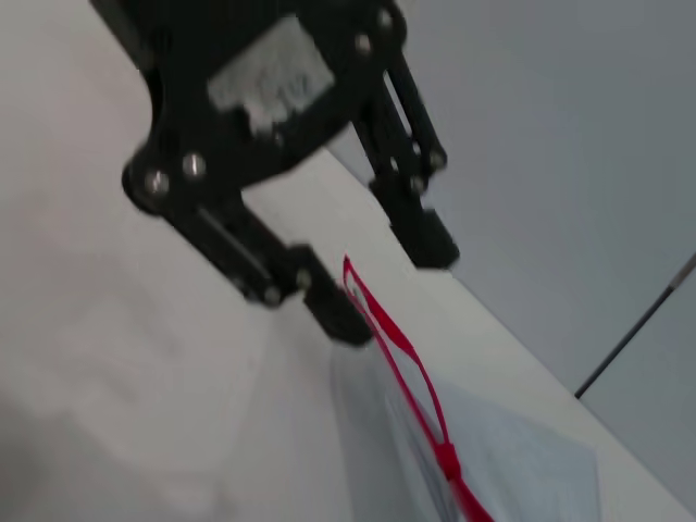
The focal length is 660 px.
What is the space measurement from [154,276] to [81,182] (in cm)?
10.1

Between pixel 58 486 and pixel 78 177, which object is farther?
pixel 78 177

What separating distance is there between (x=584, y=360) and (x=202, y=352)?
0.297 metres

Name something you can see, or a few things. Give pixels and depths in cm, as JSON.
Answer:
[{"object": "bag", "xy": [511, 458], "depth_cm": 45.3}, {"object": "zipper", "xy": [448, 461], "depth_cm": 41.4}]

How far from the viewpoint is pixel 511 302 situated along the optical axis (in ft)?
1.829

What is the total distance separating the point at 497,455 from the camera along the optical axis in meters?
0.451

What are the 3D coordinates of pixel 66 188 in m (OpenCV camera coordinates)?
(-0.203, -0.052, 0.468)

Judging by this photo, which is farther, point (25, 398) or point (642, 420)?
point (642, 420)

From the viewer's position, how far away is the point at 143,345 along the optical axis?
396 millimetres

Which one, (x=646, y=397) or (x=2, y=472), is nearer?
(x=2, y=472)

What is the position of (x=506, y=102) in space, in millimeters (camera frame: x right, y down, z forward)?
(116, -123, 510)

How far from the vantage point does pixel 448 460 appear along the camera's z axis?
414mm

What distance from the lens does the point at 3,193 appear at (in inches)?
17.49

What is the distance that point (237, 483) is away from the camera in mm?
356

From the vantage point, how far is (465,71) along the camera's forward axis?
1.733ft

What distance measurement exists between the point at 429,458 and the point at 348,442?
54 millimetres

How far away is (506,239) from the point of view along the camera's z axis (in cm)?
54.5
